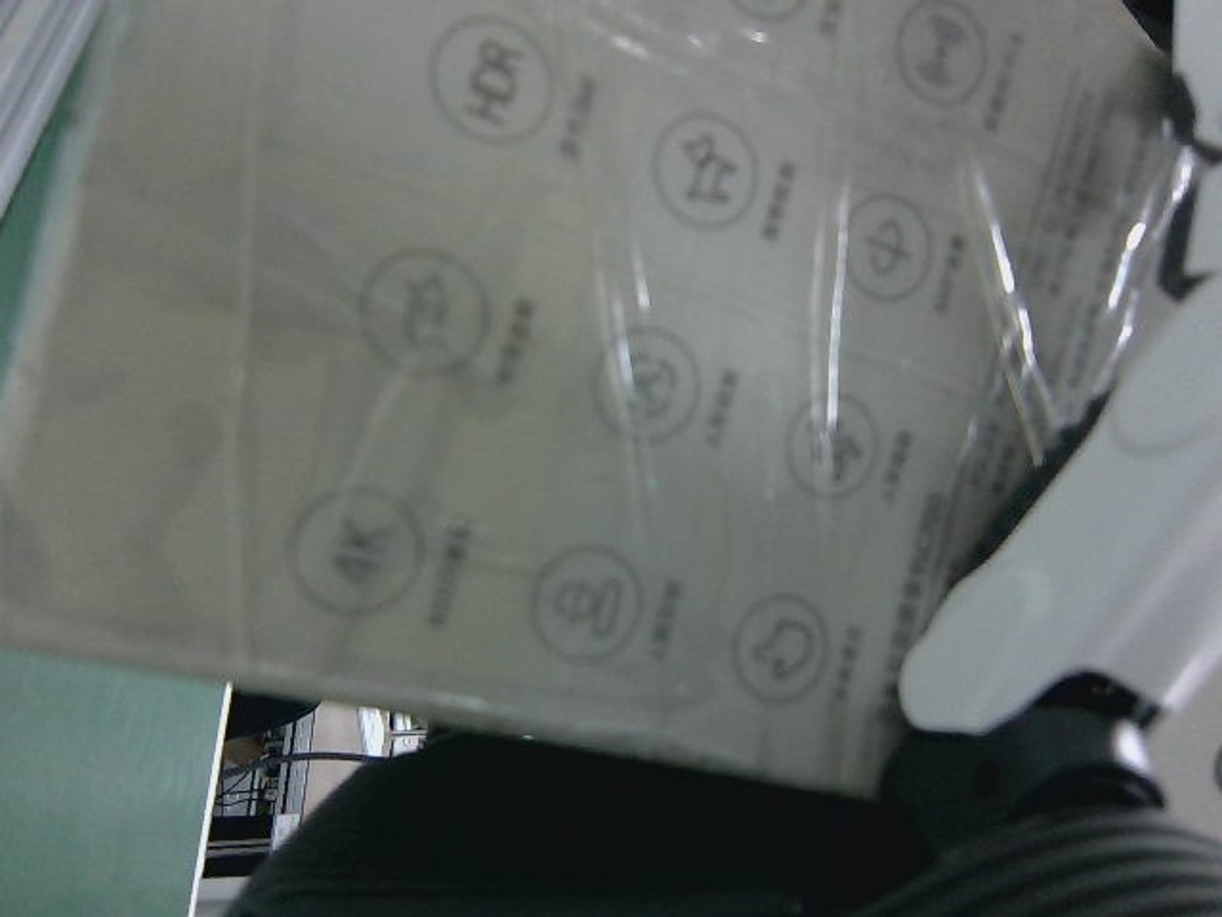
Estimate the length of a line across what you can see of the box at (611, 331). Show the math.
Physical span ≈ 10.4 cm
Opposite edges: (46, 230), (1080, 415)
Span in the image = sqrt((1080 - 46)^2 + (415 - 230)^2) = 1050 px
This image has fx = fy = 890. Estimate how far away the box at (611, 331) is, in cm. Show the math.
Distance from the camera = focal length * physical span / span in the image = 890 * 10.4 / 1050 = 8.8 cm
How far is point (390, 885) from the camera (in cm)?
8.3
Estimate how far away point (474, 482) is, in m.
0.080
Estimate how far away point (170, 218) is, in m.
0.073
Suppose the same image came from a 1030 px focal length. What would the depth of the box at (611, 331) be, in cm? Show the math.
Distance from the camera = focal length * physical span / span in the image = 1030 * 10.4 / 1050 = 10.2 cm
